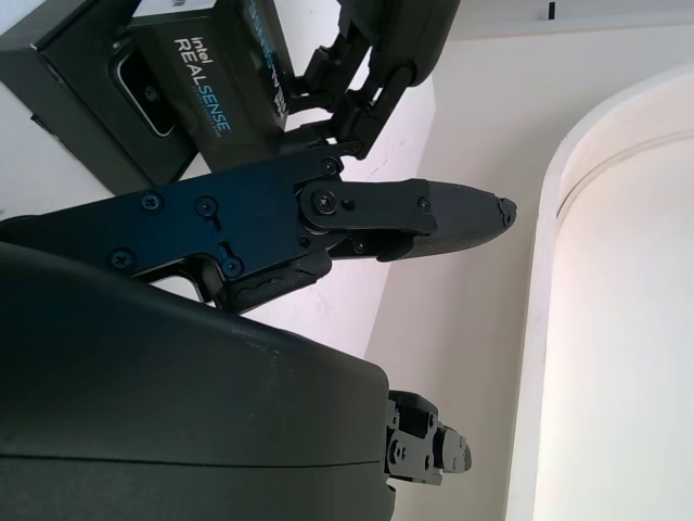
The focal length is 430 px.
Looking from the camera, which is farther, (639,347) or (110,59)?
(639,347)

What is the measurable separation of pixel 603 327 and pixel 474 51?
0.856 m

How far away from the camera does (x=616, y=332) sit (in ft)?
2.598

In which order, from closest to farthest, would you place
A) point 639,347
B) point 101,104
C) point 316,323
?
point 101,104 → point 316,323 → point 639,347

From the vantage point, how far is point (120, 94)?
206 mm

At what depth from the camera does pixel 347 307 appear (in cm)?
64.0

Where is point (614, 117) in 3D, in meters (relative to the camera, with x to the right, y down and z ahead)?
(0.541, -0.301, 0.884)

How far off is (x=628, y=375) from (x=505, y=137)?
23.69 inches

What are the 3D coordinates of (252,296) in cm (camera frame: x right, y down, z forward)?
(-2.1, 0.7, 8.5)

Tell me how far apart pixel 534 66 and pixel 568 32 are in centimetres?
14.4

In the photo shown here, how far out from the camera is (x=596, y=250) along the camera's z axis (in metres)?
0.894

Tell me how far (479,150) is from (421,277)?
0.372 m

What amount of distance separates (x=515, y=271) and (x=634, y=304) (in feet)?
0.732

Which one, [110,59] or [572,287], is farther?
[572,287]

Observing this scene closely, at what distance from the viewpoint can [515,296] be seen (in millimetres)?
859

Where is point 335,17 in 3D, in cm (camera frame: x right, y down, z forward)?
(-2.4, -28.1, 48.8)

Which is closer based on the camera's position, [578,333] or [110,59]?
[110,59]

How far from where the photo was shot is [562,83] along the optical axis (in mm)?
1073

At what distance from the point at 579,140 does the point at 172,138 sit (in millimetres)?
869

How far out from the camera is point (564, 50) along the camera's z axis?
1.120m

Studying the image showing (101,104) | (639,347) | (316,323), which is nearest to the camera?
(101,104)

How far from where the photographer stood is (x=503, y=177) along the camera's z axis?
997 millimetres

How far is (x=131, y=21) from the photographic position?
0.661ft
